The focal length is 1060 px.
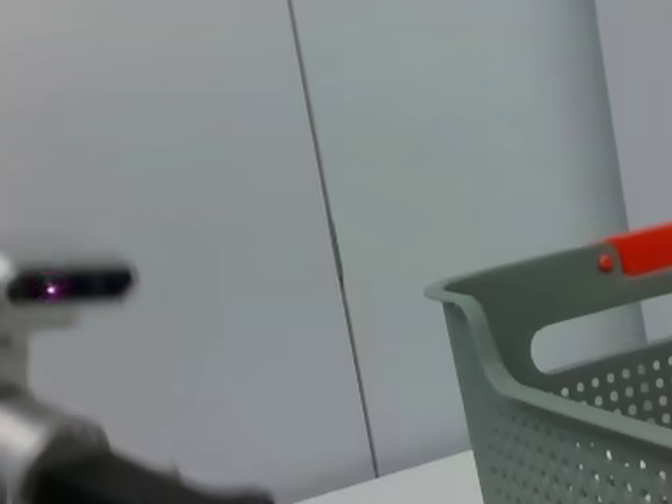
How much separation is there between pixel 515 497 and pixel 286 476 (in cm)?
40.6

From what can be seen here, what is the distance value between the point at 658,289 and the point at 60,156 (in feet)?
1.43

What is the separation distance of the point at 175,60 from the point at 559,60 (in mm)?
332

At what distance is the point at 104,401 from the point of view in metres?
0.81

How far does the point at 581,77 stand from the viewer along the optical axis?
0.92 m

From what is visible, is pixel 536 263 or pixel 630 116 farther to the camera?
pixel 630 116

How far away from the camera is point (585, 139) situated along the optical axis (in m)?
0.92

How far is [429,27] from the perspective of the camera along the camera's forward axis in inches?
34.10

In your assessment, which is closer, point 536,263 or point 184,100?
point 536,263

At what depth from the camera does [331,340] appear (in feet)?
2.84

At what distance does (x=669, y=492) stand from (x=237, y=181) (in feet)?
1.70

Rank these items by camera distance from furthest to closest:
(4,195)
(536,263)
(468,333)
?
(4,195)
(536,263)
(468,333)

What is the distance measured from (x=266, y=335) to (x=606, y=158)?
1.117 ft

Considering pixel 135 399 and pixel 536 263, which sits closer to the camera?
pixel 536 263

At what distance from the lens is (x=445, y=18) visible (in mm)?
870

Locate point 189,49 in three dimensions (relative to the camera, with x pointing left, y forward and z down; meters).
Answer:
(0.111, 0.803, -0.154)

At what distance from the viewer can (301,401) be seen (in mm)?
863

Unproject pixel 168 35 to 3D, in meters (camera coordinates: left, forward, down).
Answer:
(0.126, 0.797, -0.163)

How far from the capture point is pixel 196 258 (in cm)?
82.3

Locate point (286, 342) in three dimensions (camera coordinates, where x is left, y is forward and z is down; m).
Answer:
(0.040, 0.854, 0.073)

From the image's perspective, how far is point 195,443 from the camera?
836mm

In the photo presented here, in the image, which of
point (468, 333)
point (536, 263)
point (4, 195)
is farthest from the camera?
point (4, 195)

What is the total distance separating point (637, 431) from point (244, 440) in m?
0.52
